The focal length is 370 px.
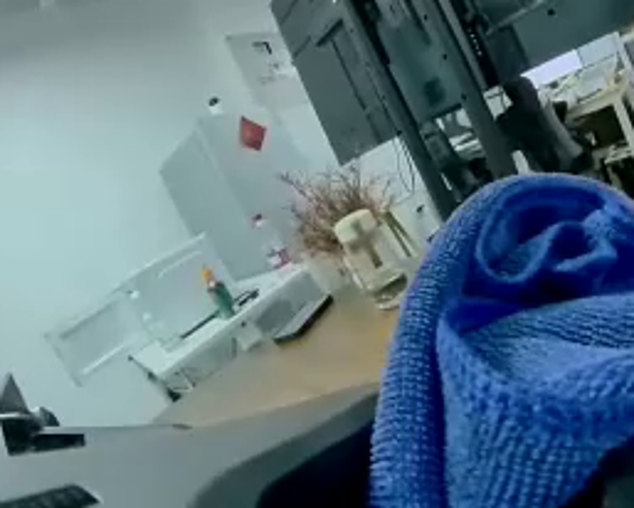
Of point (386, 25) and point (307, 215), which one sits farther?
point (386, 25)

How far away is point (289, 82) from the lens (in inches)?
97.21

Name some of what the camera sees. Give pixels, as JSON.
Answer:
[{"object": "cloth", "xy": [534, 371]}]

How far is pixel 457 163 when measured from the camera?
259.4 centimetres

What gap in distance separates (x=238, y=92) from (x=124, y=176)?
85.8 centimetres

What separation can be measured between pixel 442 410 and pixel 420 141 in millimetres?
850

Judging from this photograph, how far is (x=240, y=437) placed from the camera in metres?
0.085

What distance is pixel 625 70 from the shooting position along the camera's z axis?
1.851 metres

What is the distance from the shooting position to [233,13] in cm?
235.5

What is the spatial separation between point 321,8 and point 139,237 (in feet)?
5.304

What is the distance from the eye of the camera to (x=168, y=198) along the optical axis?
7.124 feet

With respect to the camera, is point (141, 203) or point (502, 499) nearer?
point (502, 499)

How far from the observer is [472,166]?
2.686 m

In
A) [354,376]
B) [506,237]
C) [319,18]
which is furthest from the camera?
[319,18]

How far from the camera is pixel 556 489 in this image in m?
0.056

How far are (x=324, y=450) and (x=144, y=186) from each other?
2.305m

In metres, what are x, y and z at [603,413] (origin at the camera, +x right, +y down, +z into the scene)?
(0.047, 0.031, 0.051)

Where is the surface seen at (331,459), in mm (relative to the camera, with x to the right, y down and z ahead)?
(1, 44, 78)
